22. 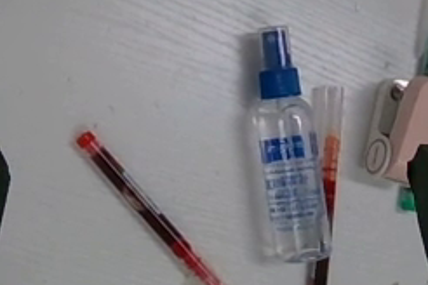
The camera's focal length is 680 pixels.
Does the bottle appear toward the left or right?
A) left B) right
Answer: B
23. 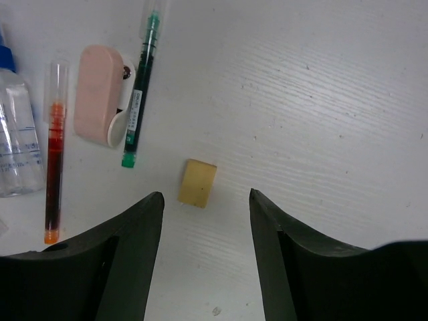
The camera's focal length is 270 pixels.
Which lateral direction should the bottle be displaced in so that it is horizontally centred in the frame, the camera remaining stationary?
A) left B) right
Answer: B
